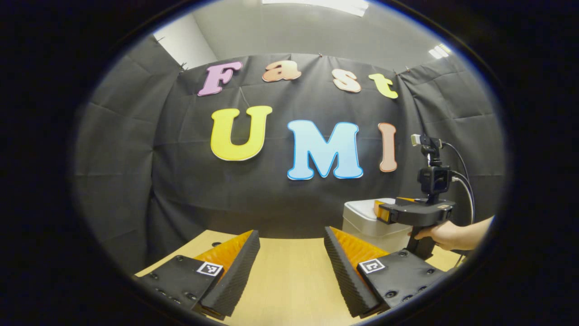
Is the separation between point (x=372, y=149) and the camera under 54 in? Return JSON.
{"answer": true}

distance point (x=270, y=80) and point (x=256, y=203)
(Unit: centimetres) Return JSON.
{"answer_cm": 90.5}

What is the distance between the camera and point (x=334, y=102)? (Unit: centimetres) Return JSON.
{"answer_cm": 81.8}

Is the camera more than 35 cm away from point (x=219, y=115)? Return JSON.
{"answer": true}

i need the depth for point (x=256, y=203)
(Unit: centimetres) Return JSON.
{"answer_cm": 74.3}

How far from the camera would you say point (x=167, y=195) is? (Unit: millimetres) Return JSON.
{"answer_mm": 725}

